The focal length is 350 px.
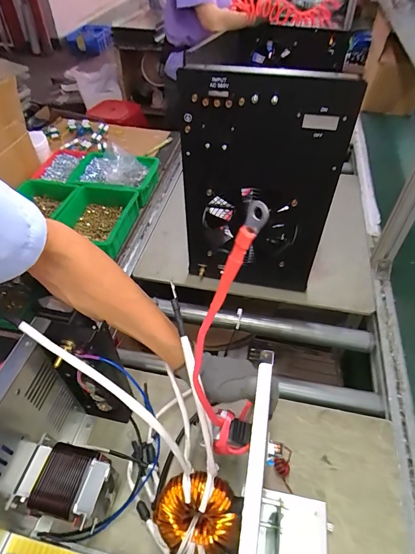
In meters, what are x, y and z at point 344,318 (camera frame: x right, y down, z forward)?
(0.341, 0.104, 0.868)

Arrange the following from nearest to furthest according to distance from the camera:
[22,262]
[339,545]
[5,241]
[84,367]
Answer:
[5,241]
[22,262]
[84,367]
[339,545]

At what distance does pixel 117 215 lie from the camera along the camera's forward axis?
3.289 ft

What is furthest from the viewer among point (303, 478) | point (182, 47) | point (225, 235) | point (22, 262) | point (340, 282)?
point (182, 47)

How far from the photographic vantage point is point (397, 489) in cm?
57.4

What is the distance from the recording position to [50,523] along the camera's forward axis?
1.751ft

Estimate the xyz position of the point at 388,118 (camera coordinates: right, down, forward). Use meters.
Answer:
(0.961, -0.845, 1.855)

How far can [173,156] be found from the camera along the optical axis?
47.54 inches

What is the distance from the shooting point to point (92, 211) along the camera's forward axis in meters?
1.02

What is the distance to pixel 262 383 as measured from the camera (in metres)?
0.42

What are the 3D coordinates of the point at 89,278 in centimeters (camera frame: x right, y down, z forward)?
(-14.0, 0.2, 41.2)

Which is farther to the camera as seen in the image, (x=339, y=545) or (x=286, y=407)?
(x=286, y=407)

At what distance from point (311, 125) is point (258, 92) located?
11.8 centimetres

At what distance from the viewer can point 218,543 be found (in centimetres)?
45.4

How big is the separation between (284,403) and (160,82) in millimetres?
2068

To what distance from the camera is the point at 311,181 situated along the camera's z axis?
0.64m

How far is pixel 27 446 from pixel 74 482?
90mm

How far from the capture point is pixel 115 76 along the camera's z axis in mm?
2101

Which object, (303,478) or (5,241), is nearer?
(5,241)

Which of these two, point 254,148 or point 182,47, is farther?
point 182,47

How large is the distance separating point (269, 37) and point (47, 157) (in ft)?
3.34

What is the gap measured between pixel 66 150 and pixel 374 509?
49.15 inches

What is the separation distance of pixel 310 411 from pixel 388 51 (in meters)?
1.82
